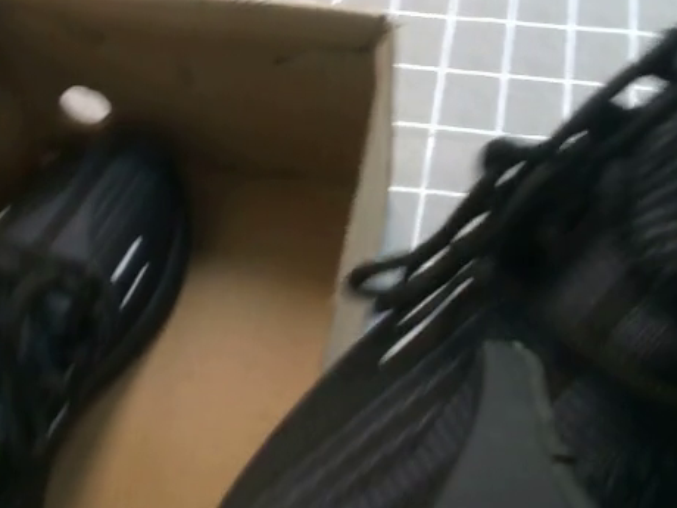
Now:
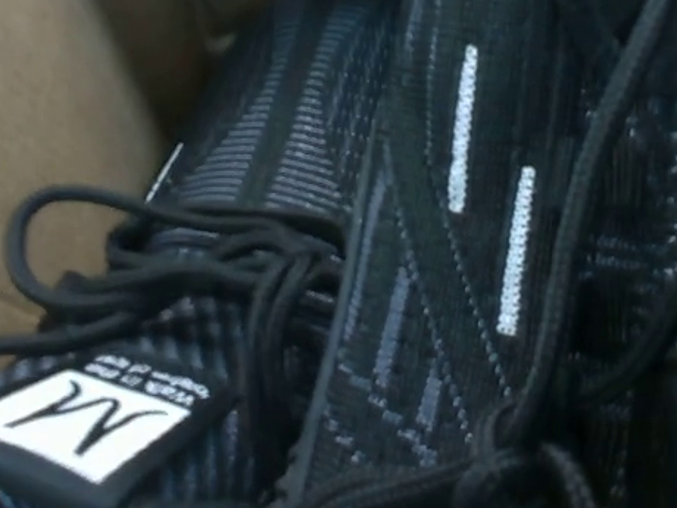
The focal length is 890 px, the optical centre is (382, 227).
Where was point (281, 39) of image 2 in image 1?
[84, 164]
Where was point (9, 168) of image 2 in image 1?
out of view
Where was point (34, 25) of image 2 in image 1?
out of view
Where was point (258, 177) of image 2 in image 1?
[47, 235]
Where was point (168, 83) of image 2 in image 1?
[7, 170]
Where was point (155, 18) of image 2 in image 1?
[10, 131]
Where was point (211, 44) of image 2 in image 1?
[41, 154]
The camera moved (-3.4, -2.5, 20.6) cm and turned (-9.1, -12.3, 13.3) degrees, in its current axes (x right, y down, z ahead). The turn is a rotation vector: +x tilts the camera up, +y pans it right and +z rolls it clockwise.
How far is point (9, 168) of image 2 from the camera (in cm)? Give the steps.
Same point in image 1: out of view, so can't triangulate
Depth by eye ≈ 22.2 cm
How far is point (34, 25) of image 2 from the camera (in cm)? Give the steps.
Same point in image 1: out of view, so can't triangulate
Depth by eye ≈ 23.4 cm
